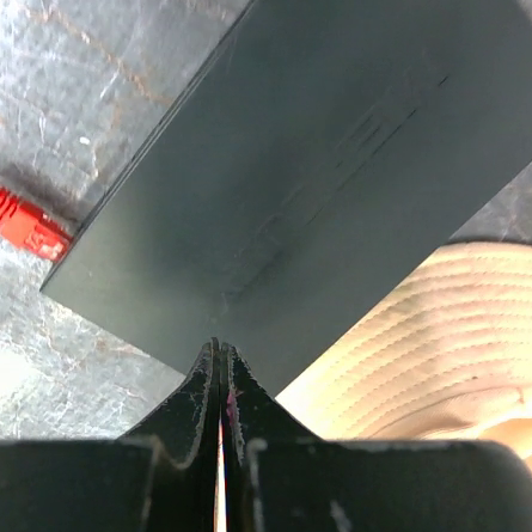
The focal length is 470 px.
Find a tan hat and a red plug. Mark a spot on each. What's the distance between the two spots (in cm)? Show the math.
Tan hat: pixel (488, 346), depth: about 17.0 cm
Red plug: pixel (20, 221), depth: about 15.1 cm
Difference across the image: about 16.8 cm
Depth difference = 17.0 - 15.1 = 1.9 cm
Straight-line distance = sqrt(difference across the image^2 + depth difference^2) = sqrt(16.8^2 + 1.9^2) = 16.9 cm
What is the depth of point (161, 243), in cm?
15.9
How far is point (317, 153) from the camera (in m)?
0.15
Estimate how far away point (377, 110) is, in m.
0.15
